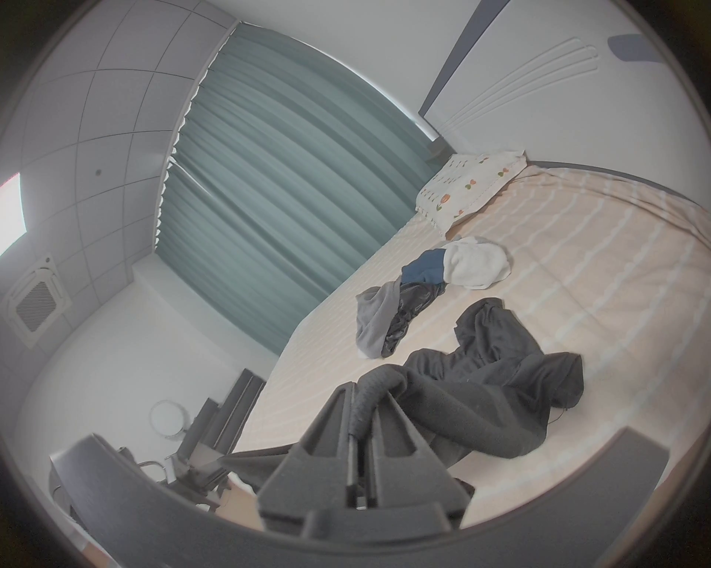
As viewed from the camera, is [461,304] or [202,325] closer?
[461,304]

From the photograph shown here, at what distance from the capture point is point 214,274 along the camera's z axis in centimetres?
221.8

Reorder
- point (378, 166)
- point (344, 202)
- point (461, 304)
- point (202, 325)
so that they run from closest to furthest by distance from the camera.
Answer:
point (461, 304) → point (378, 166) → point (344, 202) → point (202, 325)

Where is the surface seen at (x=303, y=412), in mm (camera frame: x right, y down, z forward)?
(-198, 495, 644)

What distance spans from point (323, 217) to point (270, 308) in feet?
4.582

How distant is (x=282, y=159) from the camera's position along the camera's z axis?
1.411 meters

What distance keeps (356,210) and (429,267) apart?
1249 mm

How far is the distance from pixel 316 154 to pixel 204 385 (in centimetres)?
314.7

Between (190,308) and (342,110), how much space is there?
3.096 meters

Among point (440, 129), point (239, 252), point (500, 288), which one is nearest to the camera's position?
point (500, 288)

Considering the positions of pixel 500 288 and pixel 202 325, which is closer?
pixel 500 288

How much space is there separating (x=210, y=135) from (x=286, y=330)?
2491mm

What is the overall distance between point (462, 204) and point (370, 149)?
1.076 metres

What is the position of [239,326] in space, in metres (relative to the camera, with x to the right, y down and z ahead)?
(-1.798, 0.652, 2.671)

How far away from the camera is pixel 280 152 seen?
138.3 centimetres

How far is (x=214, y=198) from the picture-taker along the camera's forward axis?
65.56 inches

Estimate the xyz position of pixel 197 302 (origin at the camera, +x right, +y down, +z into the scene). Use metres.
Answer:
(-2.391, 0.277, 2.399)

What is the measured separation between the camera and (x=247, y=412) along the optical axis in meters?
2.036

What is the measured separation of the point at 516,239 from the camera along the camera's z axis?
383 millimetres

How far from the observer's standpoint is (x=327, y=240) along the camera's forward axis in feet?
5.777

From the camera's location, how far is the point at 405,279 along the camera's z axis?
56.1cm

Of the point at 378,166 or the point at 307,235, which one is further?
the point at 307,235

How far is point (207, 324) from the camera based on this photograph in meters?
2.367
